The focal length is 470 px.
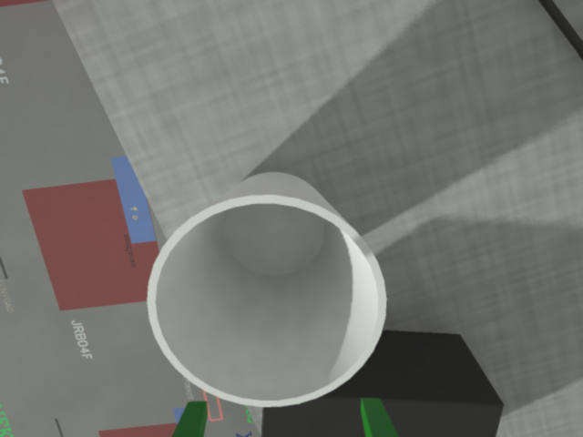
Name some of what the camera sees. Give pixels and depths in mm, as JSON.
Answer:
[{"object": "cup", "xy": [267, 295], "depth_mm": 243}, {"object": "box", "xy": [409, 389], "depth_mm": 226}]

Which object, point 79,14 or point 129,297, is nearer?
point 79,14

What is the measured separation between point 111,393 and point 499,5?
30.4cm

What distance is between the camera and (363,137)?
24.0 cm

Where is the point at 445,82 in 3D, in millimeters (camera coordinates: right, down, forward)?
(76, -67, 231)

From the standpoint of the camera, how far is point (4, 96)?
0.23 meters

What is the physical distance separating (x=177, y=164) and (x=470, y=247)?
0.17 metres

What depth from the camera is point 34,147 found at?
241 mm

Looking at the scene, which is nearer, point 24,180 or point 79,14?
point 79,14

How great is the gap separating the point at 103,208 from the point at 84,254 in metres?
0.03

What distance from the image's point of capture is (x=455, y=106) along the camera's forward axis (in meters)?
0.23

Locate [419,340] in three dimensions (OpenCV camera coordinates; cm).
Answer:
(7.3, 7.0, 26.7)

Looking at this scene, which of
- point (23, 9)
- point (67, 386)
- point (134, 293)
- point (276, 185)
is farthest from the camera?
point (67, 386)

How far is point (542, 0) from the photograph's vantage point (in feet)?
0.71

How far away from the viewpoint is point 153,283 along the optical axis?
16.7cm

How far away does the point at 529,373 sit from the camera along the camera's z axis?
28.7cm

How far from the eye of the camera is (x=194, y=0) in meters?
0.22

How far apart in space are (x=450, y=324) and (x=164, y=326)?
17.4cm
